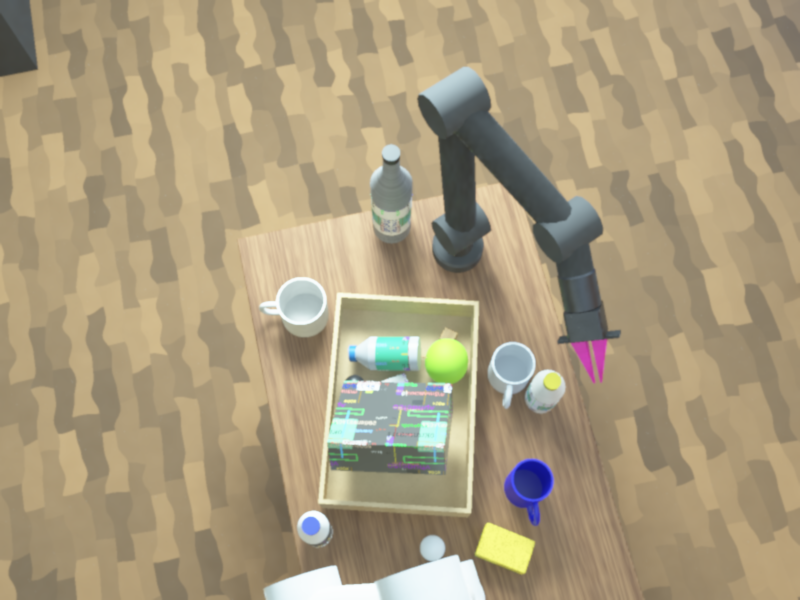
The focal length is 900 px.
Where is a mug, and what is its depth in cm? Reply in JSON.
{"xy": [511, 369], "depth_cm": 168.0}
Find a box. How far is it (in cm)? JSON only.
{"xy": [391, 428], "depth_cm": 147.1}
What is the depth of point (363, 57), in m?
2.657
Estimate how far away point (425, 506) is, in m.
1.528
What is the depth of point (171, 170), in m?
2.533
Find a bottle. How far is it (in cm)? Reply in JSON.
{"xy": [391, 198], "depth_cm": 158.1}
